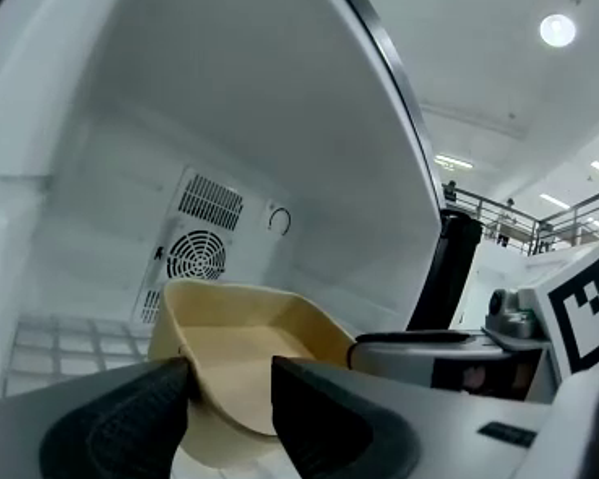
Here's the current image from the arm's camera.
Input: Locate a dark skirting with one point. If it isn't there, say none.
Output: none
